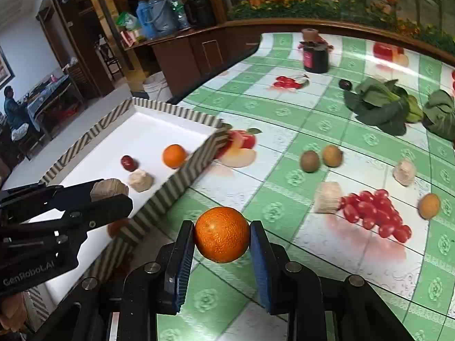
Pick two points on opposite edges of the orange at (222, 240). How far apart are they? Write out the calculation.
True size ~ 3.2 cm
Edge pixels: (222, 206), (222, 263)
Apparent size = 263 - 206 = 57 px
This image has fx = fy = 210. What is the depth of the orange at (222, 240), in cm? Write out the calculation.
Depth = focal length * true size / apparent size = 210 * 3.2 / 57 = 11.8 cm
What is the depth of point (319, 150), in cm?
23.5
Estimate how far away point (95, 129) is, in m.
0.327
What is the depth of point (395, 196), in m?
0.166
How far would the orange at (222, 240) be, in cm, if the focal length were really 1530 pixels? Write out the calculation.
Depth = focal length * true size / apparent size = 1530 * 3.2 / 57 = 85.9 cm
